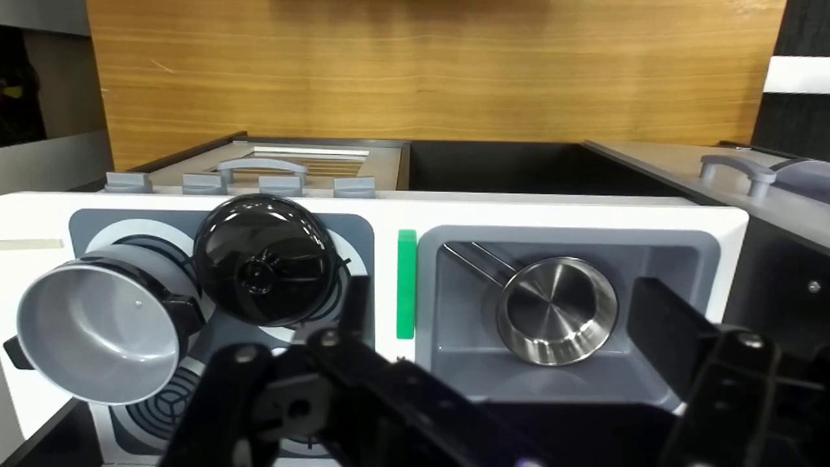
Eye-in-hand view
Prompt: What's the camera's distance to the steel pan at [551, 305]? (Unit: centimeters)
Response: 49.5 centimeters

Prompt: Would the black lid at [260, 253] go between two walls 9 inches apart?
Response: Yes

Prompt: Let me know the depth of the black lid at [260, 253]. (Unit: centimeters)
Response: 39.7 centimeters

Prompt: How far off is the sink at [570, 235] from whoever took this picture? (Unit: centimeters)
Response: 39.9 centimeters

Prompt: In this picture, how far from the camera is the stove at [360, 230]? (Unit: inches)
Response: 15.8 inches

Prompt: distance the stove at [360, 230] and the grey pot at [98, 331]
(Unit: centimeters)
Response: 26.0 centimeters

